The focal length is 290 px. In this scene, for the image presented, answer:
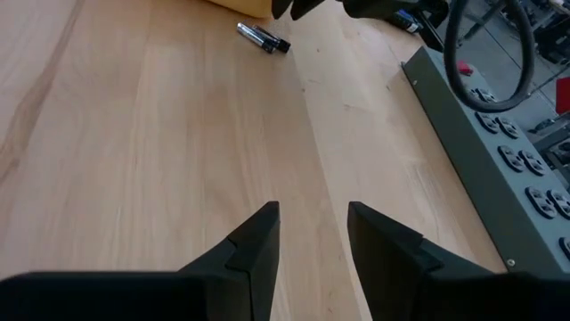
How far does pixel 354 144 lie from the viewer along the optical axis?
27.0 cm

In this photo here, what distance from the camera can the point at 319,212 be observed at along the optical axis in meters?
0.209

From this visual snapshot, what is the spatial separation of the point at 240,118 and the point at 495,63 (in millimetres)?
4369

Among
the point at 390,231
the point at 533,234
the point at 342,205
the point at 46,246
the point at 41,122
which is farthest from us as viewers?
the point at 533,234

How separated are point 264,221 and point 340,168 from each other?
0.167m

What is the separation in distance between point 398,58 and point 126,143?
387 millimetres

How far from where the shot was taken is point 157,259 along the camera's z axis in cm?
14.9

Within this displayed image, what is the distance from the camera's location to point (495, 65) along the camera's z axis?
11.474 ft

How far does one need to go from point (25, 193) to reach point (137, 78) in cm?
10.2

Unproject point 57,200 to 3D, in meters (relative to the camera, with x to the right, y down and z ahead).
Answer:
(-0.116, 0.019, 0.145)

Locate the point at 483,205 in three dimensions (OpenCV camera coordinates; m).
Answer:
(0.198, 0.044, 0.287)

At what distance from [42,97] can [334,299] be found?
0.215 metres

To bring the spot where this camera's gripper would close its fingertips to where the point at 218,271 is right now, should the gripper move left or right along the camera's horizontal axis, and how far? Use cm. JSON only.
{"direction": "left", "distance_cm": 2.4}

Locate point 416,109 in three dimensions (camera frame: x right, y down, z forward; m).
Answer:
(0.163, -0.066, 0.359)

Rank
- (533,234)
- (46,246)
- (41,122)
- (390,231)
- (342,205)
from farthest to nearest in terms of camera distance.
(533,234) → (342,205) → (41,122) → (46,246) → (390,231)

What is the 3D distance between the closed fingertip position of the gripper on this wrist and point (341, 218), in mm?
112

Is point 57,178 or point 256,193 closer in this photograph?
point 57,178

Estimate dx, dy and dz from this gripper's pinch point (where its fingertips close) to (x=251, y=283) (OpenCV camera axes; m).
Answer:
(-0.018, 0.007, -0.048)

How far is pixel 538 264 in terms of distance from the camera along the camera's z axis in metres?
0.242

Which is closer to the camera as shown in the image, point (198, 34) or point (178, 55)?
point (178, 55)

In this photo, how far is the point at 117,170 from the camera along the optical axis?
0.542 feet

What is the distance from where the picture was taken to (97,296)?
0.035 metres

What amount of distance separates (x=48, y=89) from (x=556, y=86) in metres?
4.258

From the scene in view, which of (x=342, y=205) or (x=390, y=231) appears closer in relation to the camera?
(x=390, y=231)

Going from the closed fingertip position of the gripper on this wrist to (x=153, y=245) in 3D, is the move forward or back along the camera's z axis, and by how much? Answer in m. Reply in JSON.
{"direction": "forward", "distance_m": 0.043}

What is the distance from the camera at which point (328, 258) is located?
0.191 m

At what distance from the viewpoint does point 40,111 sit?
165 mm
